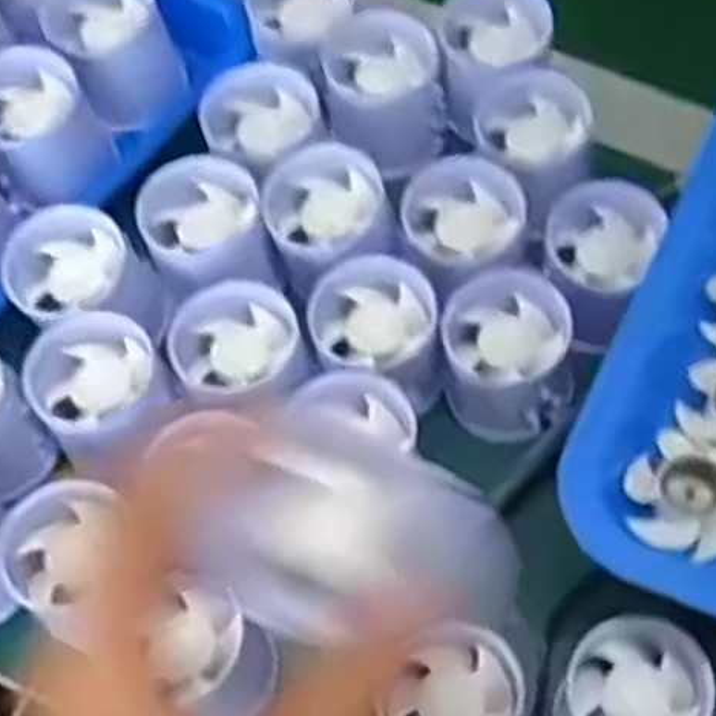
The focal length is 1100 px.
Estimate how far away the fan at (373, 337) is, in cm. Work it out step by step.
Edges: (415, 266), (416, 412)
Actual size ~ 6.1 cm
Size in pixels = sqrt((416 - 415)**2 + (412 - 266)**2) = 146 px
Depth = focal length * actual size / size in pixels = 1100 * 6.1 / 146 = 46.0 cm
